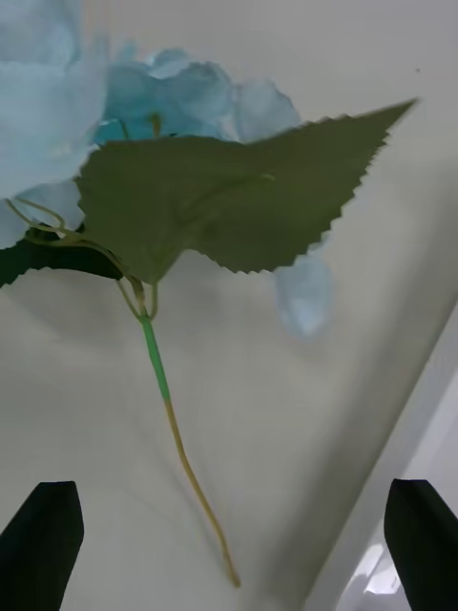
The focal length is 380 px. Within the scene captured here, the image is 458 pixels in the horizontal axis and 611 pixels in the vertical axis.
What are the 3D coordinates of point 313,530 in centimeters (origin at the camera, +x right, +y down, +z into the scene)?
(5.8, 14.6, 24.2)

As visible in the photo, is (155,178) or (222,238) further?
(222,238)

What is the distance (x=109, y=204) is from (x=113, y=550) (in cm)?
23.0

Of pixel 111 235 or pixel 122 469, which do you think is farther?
pixel 122 469

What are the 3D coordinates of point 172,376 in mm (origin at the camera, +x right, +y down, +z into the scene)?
(-31, 42, 227)

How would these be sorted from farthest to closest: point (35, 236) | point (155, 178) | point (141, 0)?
point (141, 0) > point (35, 236) > point (155, 178)

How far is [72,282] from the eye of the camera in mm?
219

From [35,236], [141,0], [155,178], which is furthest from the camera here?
[141,0]

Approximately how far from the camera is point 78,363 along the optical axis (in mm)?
225

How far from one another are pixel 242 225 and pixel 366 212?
10.7 centimetres

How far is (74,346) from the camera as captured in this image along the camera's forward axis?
0.224 meters

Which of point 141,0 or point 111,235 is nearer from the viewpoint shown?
point 111,235

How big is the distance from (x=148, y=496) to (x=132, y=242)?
175 millimetres

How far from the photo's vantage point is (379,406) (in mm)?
231

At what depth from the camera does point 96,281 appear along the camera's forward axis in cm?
21.9

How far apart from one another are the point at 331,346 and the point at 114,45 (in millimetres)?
208

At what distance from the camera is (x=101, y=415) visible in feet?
0.755

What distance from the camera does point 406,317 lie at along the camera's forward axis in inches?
8.82

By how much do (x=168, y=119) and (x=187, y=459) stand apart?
190 mm

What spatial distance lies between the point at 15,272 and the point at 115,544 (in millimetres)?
192

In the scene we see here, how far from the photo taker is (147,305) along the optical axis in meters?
0.221

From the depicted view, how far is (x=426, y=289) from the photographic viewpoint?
0.222m

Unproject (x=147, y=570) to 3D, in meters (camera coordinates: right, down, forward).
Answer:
(-0.051, 0.174, 0.245)
